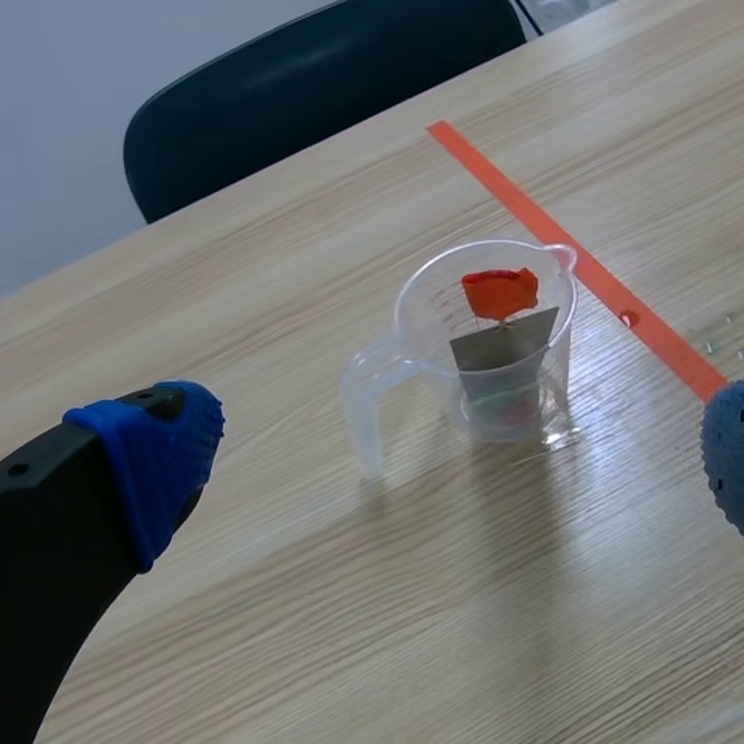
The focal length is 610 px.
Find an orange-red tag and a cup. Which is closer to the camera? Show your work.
Orange-red tag: at (499, 293), depth: about 20.0 cm
Cup: at (499, 403), depth: about 31.3 cm
Comparison: 20.0 < 31.3
Closer to the camera: orange-red tag
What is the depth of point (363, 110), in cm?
63.6
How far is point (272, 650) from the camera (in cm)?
31.6
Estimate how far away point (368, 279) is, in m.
0.47
